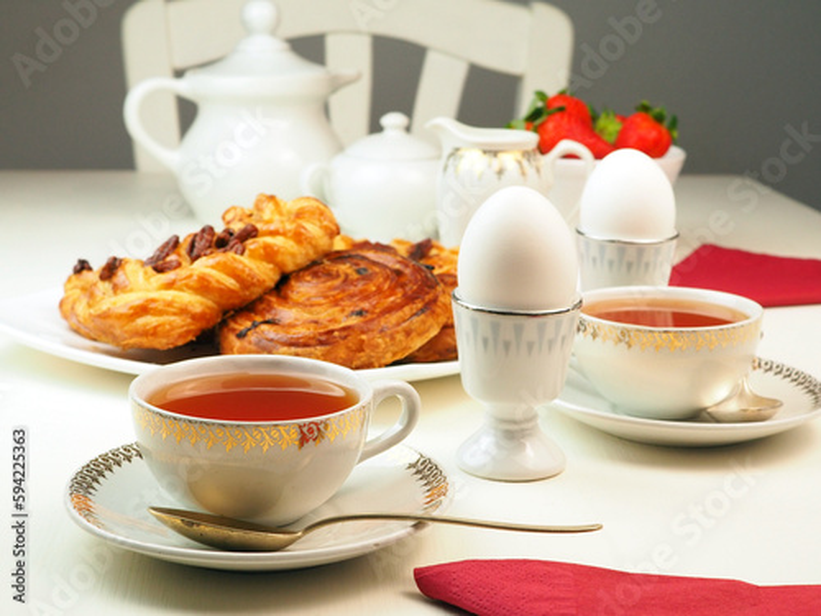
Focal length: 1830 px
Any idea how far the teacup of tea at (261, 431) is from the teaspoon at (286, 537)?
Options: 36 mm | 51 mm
36 mm

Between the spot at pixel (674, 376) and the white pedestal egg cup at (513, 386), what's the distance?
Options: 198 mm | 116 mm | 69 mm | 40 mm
69 mm

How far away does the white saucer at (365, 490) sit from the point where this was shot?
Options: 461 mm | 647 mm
647 mm

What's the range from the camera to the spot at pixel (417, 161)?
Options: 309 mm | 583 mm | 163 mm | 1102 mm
1102 mm

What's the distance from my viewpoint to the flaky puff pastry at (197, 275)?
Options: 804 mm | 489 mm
804 mm

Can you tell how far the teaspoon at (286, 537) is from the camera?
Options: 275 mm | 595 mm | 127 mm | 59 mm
595 mm

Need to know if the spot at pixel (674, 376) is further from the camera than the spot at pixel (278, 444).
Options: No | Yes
Yes

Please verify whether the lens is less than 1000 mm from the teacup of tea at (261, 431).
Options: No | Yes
Yes

